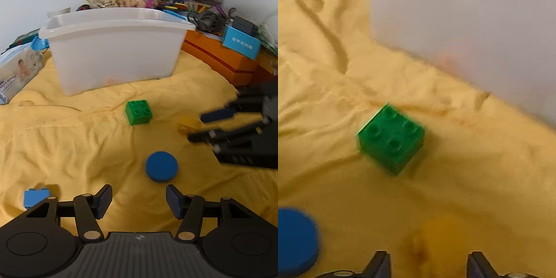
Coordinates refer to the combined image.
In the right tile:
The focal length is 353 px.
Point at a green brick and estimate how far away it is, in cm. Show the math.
Pixel: (393, 139)
Edge pixels: (373, 161), (408, 117)
Size in pixels = √((408 - 373)² + (161 - 117)²) = 56 px
True size ≈ 3.4 cm
Distance from the camera = focal length × true size / size in pixels = 353 × 3.4 / 56 = 21.4 cm
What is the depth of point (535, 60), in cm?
23.8
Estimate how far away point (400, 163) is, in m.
0.210
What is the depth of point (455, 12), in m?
0.244
